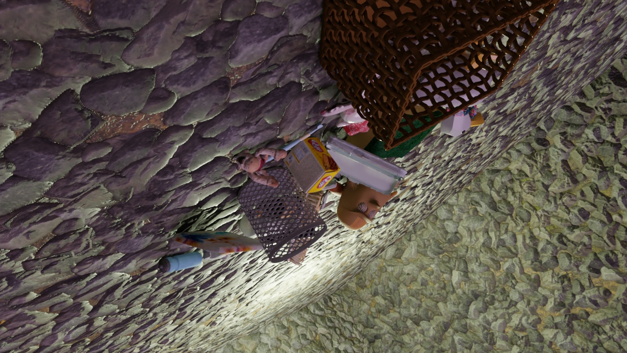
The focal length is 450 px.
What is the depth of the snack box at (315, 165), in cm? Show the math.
Edges: (294, 146), (323, 189)
Actual span parallel to the image plane ≈ 12.3 cm
Apparent span = √((323 − 294)² + (189 − 146)²) = 52 px
Depth = focal length × actual span ÷ apparent span = 450 × 12.3 ÷ 52 = 106.4 cm
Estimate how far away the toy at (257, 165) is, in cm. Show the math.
Edges: (234, 157), (284, 157)
Actual span parallel to the image plane ≈ 10.5 cm
Apparent span = 284 − 234 = 50 px
Depth = focal length × actual span ÷ apparent span = 450 × 10.5 ÷ 50 = 94.5 cm
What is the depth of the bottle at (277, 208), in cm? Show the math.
Edges: (246, 213), (294, 213)
Actual span parallel to the image plane ≈ 13.4 cm
Apparent span = 294 − 246 = 48 px
Depth = focal length × actual span ÷ apparent span = 450 × 13.4 ÷ 48 = 125.6 cm
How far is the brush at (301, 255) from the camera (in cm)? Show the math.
Edges: (317, 192), (296, 265)
Actual span parallel to the image plane ≈ 22.8 cm
Apparent span = √((317 − 296)² + (265 − 192)²) = 76 px
Depth = focal length × actual span ÷ apparent span = 450 × 22.8 ÷ 76 = 135.0 cm
